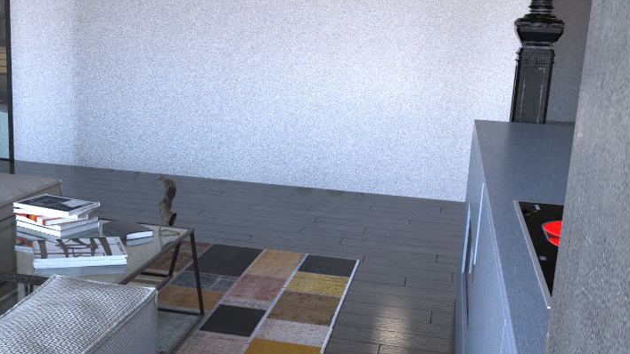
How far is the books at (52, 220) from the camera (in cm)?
308.9
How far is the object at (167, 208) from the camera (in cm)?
307.0
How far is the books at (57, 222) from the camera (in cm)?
311.3
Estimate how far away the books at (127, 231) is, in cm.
306.5
